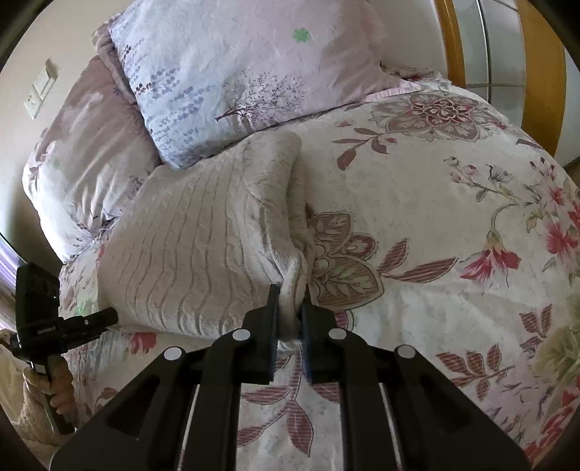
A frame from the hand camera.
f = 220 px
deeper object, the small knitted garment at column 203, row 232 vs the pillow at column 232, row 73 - the pillow
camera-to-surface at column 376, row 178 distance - 18cm
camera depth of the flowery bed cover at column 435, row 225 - 14cm
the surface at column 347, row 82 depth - 26cm
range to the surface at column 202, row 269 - 15cm
